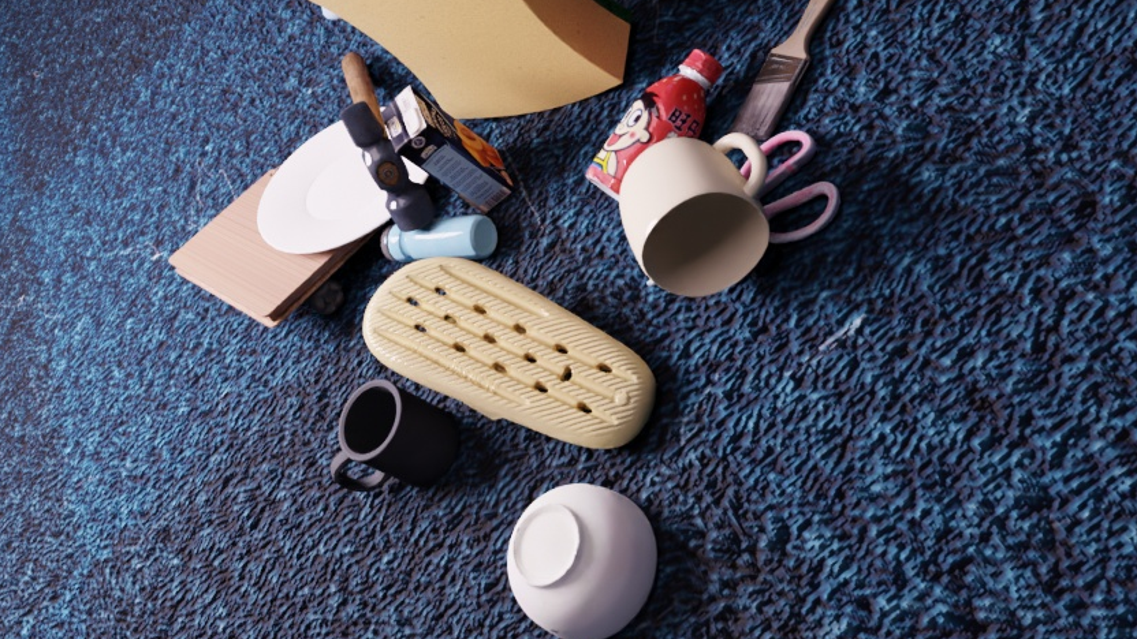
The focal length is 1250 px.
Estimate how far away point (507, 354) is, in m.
0.985
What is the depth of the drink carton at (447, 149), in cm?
114.3
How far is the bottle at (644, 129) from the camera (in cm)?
103.1
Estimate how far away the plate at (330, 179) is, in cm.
128.1
